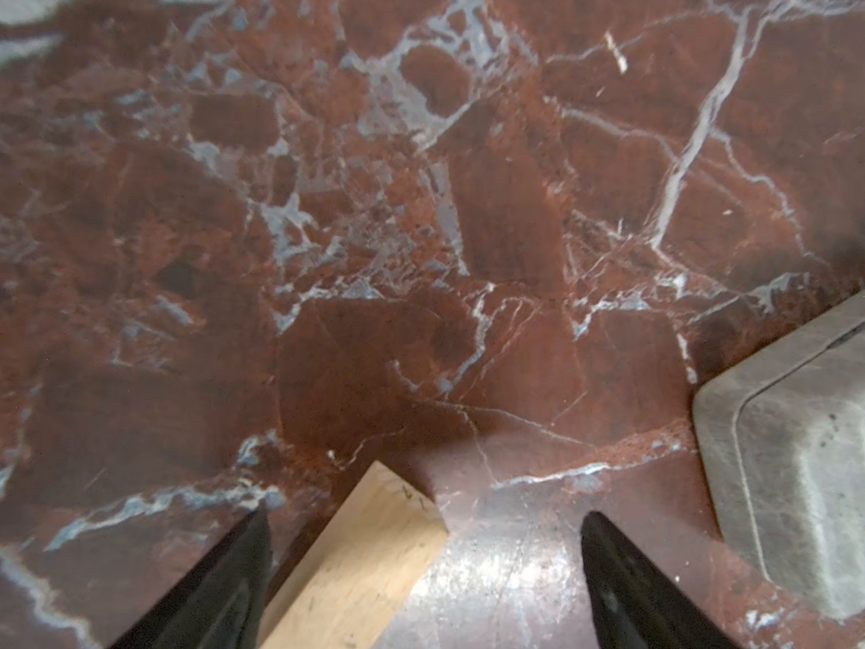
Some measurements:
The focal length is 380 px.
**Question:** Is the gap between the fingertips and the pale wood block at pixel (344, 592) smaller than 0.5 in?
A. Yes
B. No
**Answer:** B

